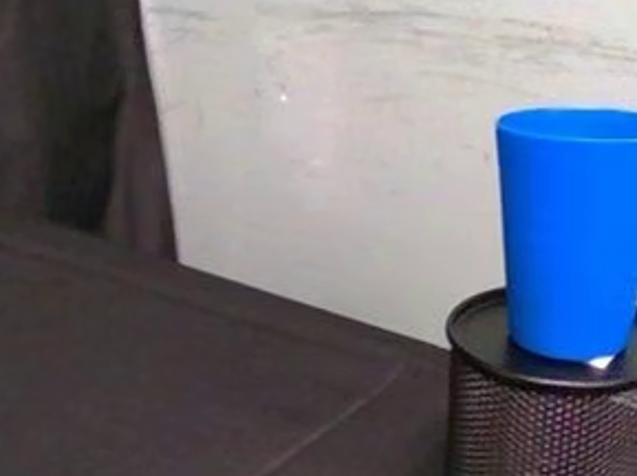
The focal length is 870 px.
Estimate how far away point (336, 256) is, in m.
0.956
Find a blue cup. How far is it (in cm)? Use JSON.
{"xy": [585, 172], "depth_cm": 28.0}
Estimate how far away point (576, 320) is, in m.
0.306
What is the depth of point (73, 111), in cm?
98.7
